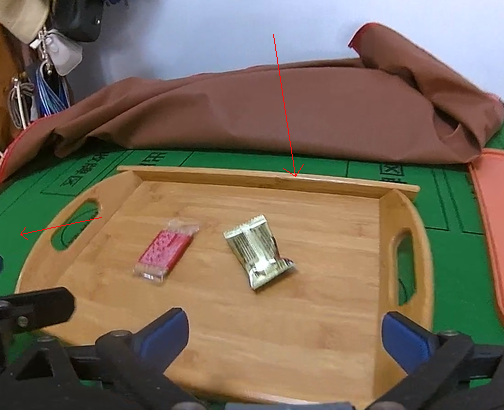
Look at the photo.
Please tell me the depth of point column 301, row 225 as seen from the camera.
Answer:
~333mm
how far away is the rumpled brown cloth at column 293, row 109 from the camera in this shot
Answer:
~492mm
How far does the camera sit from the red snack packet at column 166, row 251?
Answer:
~310mm
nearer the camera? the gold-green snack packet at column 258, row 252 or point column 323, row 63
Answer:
the gold-green snack packet at column 258, row 252
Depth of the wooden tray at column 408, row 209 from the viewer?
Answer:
~294mm
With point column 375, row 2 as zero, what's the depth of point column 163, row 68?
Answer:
~308mm
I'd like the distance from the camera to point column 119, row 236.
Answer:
~348mm
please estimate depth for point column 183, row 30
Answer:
~968mm
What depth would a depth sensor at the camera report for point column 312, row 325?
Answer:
~236mm
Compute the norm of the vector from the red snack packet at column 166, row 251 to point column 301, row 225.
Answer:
~133mm
